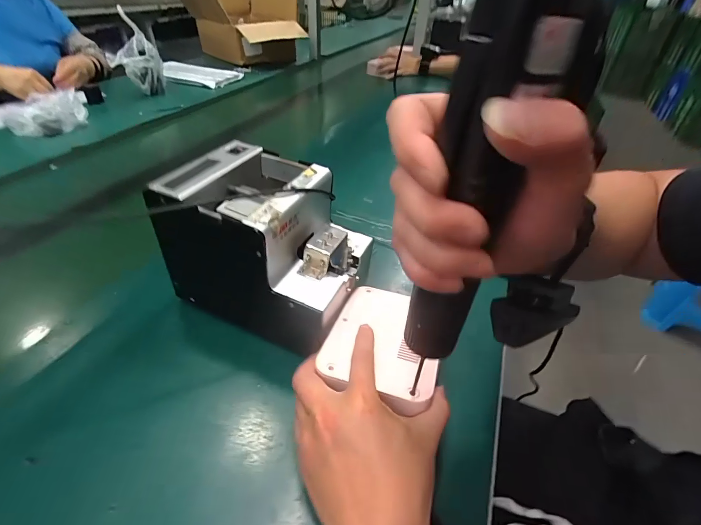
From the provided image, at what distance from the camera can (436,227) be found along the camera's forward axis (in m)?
0.156

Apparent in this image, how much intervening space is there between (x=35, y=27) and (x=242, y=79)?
1.906ft

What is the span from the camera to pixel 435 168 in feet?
0.479

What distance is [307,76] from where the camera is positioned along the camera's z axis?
52.12 inches

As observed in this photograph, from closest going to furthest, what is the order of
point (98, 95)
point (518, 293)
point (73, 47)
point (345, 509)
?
1. point (345, 509)
2. point (518, 293)
3. point (98, 95)
4. point (73, 47)

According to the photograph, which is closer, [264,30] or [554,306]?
[554,306]

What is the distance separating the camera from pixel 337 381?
0.276m

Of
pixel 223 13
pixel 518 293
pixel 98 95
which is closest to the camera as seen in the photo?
pixel 518 293

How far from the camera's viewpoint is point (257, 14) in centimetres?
149.2

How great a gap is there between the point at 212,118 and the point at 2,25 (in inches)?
23.19

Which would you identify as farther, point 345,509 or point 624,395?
point 624,395

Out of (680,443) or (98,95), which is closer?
(98,95)

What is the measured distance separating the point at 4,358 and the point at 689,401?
5.700ft

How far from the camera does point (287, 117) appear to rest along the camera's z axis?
0.986m

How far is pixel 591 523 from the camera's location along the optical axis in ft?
1.025

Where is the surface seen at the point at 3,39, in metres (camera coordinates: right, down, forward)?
(-0.940, -0.604, 0.953)

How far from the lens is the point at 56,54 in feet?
3.494

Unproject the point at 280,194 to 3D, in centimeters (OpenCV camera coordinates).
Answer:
(-6.2, -6.0, 31.2)

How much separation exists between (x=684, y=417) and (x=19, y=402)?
5.566ft

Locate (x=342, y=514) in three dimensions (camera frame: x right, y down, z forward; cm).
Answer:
(-0.5, 15.1, 21.1)

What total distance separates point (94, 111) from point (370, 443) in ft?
3.598

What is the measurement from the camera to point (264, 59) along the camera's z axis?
1321 mm

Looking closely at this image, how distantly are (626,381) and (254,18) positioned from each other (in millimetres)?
2047
